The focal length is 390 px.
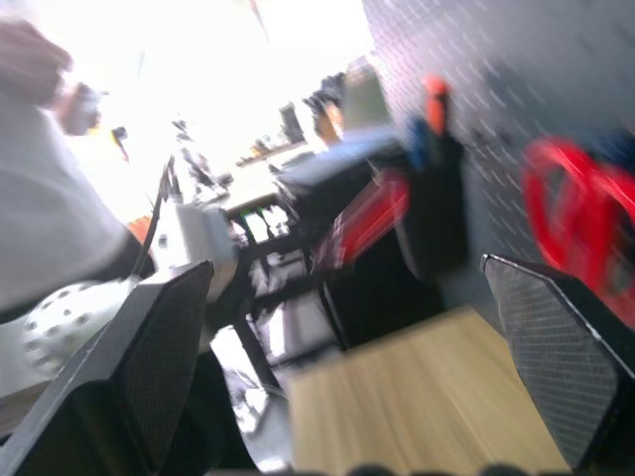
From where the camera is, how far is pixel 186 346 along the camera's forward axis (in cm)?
8.7

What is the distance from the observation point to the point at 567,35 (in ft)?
0.76

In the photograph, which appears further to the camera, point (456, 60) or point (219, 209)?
point (456, 60)

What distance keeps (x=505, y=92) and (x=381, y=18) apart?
26.0cm

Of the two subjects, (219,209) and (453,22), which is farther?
(453,22)

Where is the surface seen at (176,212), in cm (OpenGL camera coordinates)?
(-7.2, 1.4, -20.5)

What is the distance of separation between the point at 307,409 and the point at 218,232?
353 millimetres

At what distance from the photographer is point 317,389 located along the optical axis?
1.668 feet

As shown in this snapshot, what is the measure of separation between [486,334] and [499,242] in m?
0.12

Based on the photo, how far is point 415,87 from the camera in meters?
0.50

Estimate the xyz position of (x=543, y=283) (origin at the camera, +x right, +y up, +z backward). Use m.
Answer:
(0.047, -0.009, -0.080)

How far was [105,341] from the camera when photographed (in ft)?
0.22

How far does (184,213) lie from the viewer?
0.20m

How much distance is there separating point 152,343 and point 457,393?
1.389 feet

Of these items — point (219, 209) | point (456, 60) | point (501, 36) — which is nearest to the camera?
point (219, 209)

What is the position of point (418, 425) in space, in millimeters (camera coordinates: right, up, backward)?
(108, -194, -403)

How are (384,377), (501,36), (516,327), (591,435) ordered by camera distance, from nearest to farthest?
(591,435)
(516,327)
(501,36)
(384,377)

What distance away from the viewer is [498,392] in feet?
1.32

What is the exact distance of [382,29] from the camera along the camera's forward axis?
518 mm

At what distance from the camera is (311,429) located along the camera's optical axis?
450mm

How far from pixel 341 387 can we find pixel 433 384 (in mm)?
115

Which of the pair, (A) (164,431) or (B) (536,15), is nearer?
(A) (164,431)

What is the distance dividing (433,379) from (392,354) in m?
0.07
